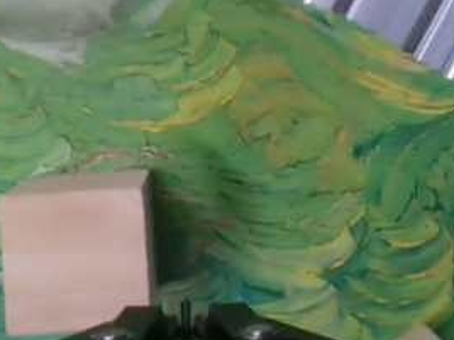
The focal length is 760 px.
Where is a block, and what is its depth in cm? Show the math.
Location: (77, 229)
Edges: (2, 258), (150, 249)
Span in pixels = sqrt((150 - 2)**2 + (258 - 249)**2) = 148 px
Real span ~ 6.2 cm
Distance from the camera = focal length * real span / span in pixels = 760 * 6.2 / 148 = 31.8 cm
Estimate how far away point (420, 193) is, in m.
0.38
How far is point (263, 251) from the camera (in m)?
0.38
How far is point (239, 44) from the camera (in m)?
0.38
